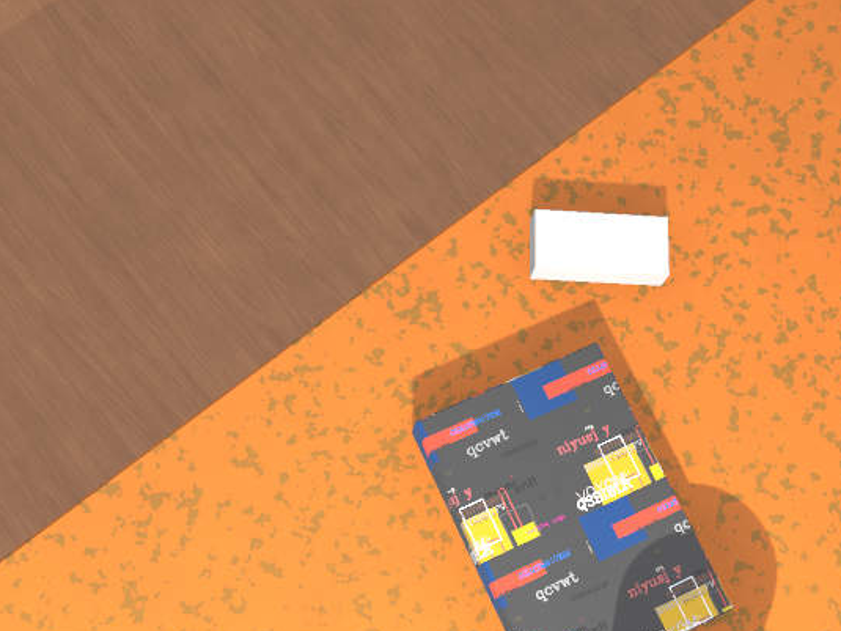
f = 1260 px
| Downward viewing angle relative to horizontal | 71° |
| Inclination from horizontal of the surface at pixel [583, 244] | 0° |
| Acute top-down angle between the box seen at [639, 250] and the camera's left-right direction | 2° |
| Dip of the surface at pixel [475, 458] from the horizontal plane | 0° |
